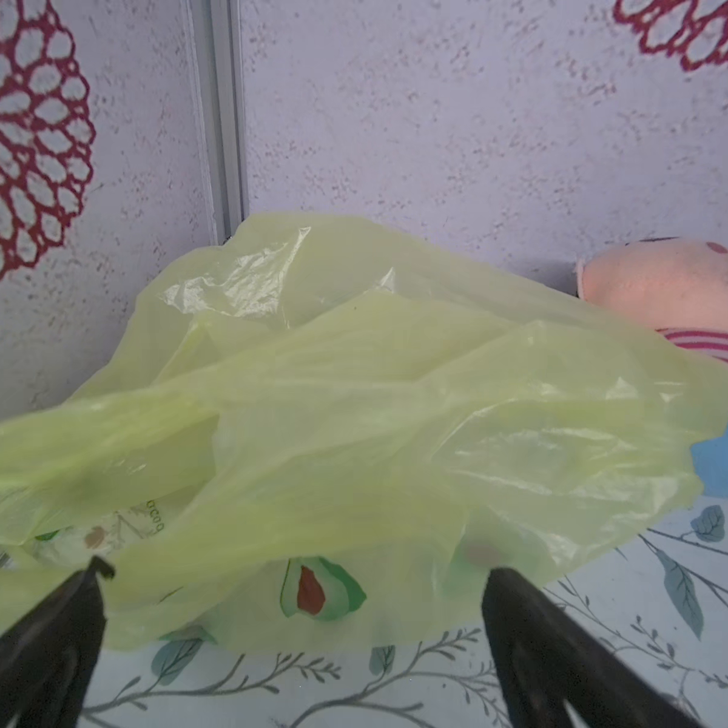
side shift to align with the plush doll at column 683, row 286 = right: 21.2 cm
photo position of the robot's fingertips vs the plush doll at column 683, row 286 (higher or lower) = lower
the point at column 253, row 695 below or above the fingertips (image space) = below
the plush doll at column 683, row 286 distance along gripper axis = 15.8 cm
